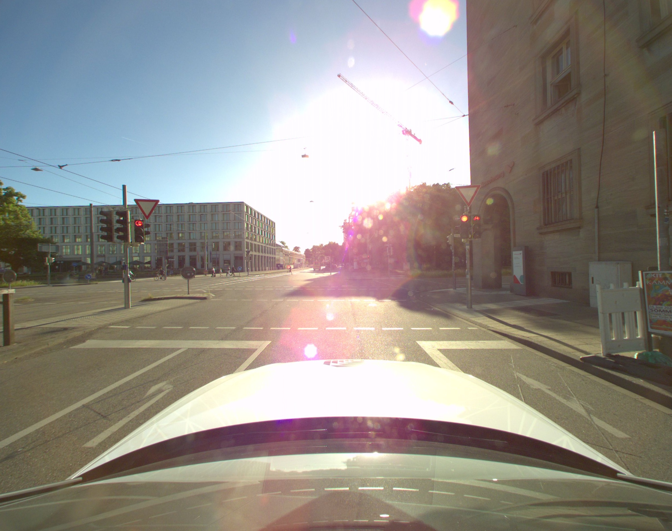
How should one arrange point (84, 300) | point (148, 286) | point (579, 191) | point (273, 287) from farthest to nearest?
1. point (148, 286)
2. point (273, 287)
3. point (84, 300)
4. point (579, 191)

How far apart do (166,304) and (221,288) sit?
781 centimetres

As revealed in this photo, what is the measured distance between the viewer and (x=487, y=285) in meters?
13.5

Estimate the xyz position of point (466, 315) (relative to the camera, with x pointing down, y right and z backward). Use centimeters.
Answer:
(154, 375, -753)

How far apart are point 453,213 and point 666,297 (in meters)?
43.0

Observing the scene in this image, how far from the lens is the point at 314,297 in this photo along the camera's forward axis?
40.6 feet

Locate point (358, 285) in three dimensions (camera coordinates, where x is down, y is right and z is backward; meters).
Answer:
(1.60, 1.30, -18.60)

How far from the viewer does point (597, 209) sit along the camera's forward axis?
24.0 ft

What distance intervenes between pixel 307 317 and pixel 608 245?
29.0ft

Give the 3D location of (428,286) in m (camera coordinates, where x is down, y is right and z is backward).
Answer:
(1.53, 6.15, -17.67)

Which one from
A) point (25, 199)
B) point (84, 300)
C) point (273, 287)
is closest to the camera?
point (84, 300)

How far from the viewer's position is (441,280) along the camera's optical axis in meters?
21.6

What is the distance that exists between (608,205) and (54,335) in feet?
46.4

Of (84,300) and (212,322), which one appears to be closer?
(212,322)

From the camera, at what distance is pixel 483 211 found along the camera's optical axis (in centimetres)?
1340

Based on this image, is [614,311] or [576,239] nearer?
[614,311]

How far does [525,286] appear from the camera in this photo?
9.79m

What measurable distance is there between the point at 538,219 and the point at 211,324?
11.8 metres

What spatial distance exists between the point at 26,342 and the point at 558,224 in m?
14.2

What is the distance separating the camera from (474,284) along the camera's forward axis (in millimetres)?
14316

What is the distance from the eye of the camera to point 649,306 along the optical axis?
11.8 feet

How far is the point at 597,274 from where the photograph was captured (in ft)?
23.0

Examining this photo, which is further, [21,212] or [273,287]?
[21,212]
